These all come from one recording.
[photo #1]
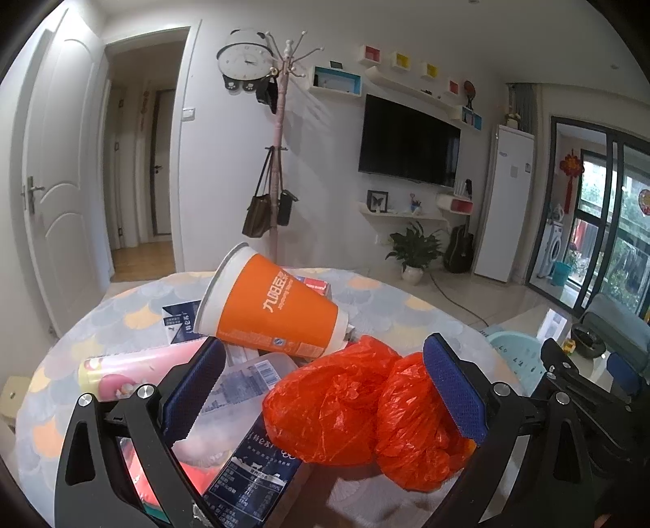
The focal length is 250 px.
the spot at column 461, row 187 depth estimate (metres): 2.21
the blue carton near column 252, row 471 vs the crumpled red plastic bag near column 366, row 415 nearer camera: blue carton
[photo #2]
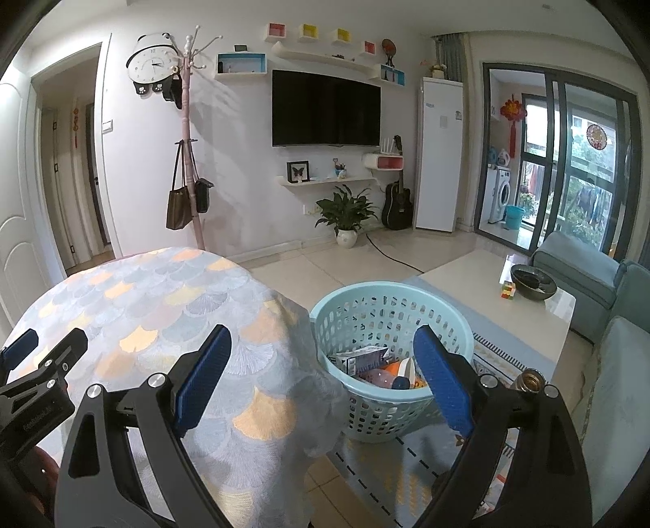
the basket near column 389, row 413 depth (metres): 0.30
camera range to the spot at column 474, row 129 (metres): 2.16
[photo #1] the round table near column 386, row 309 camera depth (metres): 0.34
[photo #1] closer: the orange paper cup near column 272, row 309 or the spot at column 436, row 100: orange paper cup near column 272, row 309
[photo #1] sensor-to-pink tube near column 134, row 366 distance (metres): 0.15
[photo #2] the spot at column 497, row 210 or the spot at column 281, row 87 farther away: spot at column 497, row 210
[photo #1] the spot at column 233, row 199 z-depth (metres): 1.58
